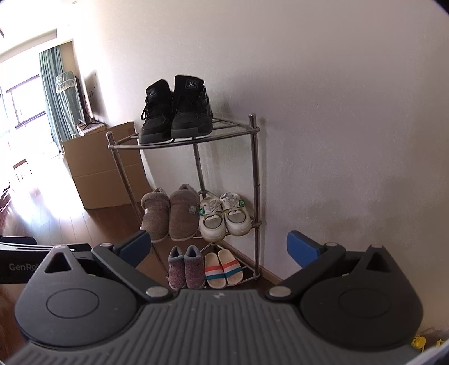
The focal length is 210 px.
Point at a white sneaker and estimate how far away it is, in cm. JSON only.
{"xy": [237, 219], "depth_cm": 74.2}
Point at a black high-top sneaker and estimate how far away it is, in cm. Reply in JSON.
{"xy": [192, 121], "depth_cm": 49.5}
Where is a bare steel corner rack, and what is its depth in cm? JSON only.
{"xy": [220, 124], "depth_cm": 65.6}
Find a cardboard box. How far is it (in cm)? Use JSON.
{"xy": [98, 184], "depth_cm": 166.0}
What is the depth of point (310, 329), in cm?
4.2
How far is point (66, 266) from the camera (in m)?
0.066
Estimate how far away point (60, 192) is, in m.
2.106
